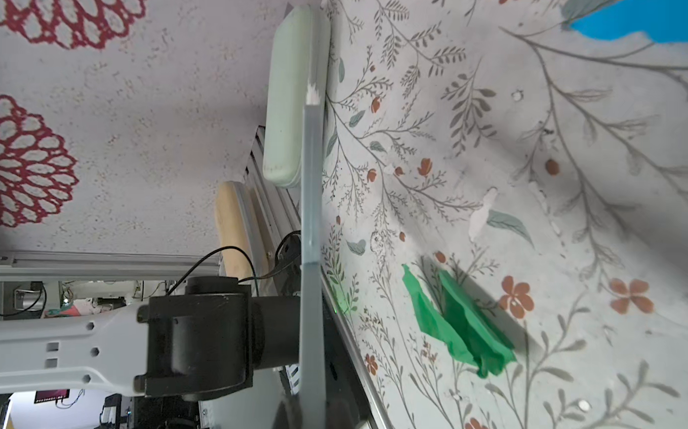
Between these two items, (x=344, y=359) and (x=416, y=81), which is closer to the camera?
(x=416, y=81)

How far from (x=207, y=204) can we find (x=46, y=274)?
0.899 ft

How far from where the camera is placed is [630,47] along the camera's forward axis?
0.514ft

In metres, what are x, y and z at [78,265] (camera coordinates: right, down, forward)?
(-0.447, 0.080, 0.513)

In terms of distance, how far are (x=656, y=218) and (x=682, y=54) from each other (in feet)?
0.20

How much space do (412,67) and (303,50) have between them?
0.13 meters

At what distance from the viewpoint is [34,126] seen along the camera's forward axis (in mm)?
393

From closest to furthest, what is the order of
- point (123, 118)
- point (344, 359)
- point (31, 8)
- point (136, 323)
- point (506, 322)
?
1. point (506, 322)
2. point (136, 323)
3. point (344, 359)
4. point (31, 8)
5. point (123, 118)

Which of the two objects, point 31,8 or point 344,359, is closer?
point 344,359

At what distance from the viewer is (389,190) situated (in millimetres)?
268

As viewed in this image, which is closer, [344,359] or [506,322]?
[506,322]

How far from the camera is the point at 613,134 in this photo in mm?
158

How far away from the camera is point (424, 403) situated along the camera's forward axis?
0.726 feet

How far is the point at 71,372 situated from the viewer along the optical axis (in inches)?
8.32

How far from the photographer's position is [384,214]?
0.27 metres

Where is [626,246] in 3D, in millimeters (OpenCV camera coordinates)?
(117, 13, 149)

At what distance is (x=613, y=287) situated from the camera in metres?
0.15

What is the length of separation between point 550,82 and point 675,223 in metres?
0.08

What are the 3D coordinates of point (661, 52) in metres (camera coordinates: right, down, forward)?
(0.126, -0.060, 0.149)

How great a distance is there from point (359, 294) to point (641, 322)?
0.18m

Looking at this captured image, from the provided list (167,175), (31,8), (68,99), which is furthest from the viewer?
(167,175)

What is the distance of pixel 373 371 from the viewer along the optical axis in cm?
26.3

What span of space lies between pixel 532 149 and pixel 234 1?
1.279 ft
